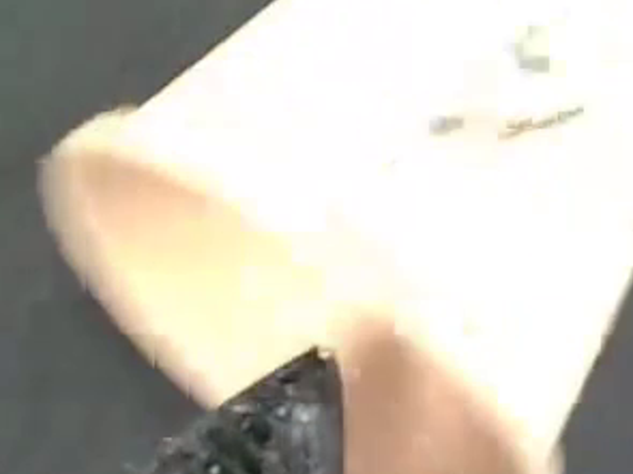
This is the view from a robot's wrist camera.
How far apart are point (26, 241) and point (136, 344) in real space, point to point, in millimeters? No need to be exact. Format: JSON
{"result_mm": 24}
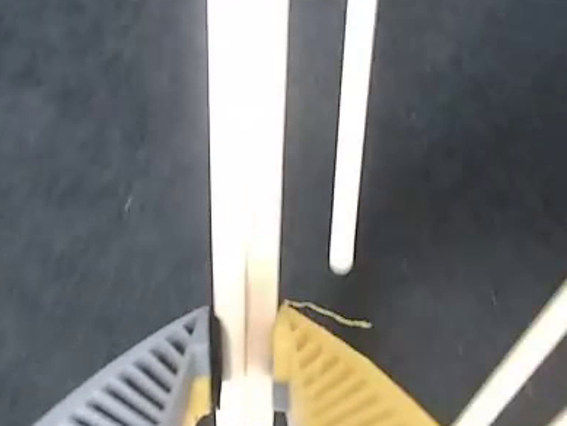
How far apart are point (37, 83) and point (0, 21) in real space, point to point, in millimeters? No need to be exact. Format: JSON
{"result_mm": 14}
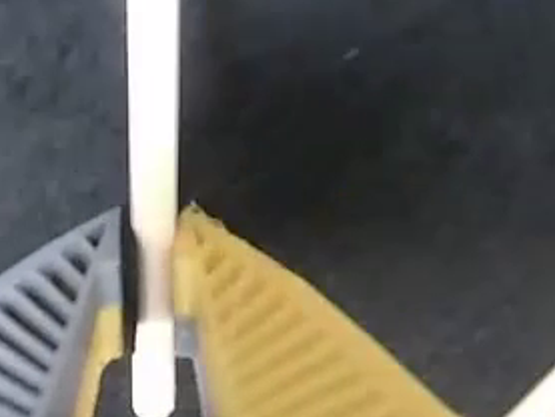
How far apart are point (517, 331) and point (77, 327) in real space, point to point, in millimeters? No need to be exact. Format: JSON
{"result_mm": 72}
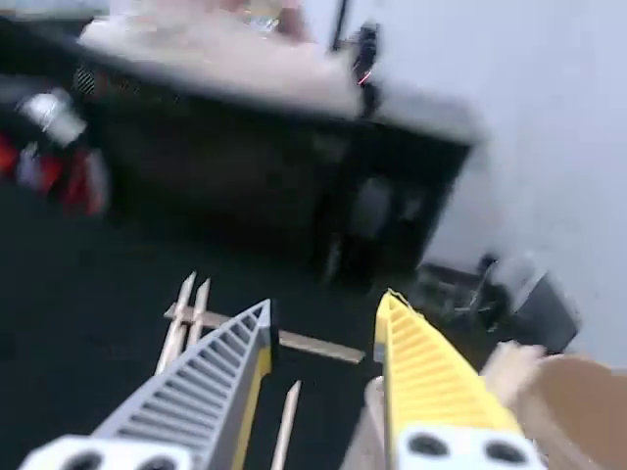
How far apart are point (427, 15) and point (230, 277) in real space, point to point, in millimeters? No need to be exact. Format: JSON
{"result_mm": 1299}
